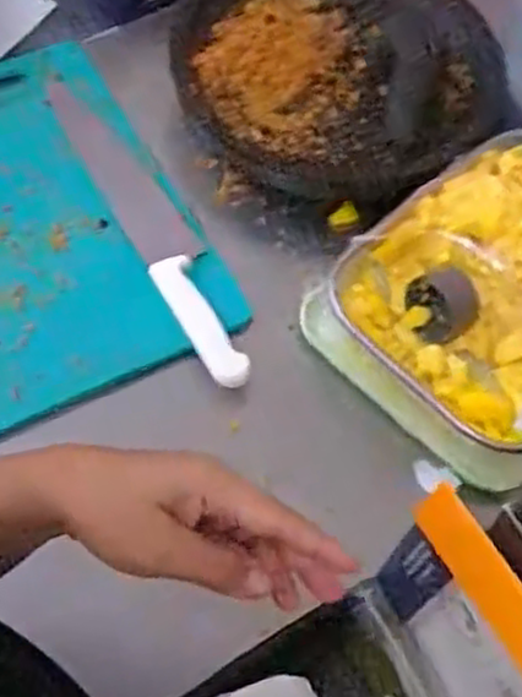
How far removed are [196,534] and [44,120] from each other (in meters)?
0.541

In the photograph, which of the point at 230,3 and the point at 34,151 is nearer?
the point at 34,151

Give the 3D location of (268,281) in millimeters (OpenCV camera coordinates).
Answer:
(7, -58, 752)

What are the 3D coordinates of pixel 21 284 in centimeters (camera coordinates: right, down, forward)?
(-19.1, -5.1, 69.3)

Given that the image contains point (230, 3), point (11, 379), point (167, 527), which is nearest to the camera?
point (167, 527)

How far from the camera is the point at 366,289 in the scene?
722 mm

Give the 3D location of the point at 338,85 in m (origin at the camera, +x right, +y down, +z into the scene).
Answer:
(0.072, -0.245, 0.817)

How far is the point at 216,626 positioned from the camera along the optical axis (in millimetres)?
646

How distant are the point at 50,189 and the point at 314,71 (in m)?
0.270

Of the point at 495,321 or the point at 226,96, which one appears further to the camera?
the point at 226,96

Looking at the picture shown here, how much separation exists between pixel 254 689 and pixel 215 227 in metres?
0.397

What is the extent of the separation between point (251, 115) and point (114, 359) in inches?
10.39

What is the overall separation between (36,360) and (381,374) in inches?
10.62

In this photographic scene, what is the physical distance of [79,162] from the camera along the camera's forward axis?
783 millimetres

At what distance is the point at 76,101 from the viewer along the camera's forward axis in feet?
2.658

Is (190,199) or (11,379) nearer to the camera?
(11,379)

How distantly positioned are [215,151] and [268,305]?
0.503ft

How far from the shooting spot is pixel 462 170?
28.73 inches

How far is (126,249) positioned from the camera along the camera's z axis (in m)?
0.724

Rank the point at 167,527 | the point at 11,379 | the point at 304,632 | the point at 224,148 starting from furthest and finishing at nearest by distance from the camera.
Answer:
the point at 224,148 → the point at 11,379 → the point at 304,632 → the point at 167,527

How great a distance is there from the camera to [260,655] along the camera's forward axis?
55.4cm

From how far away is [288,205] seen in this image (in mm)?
775

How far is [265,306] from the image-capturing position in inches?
29.08
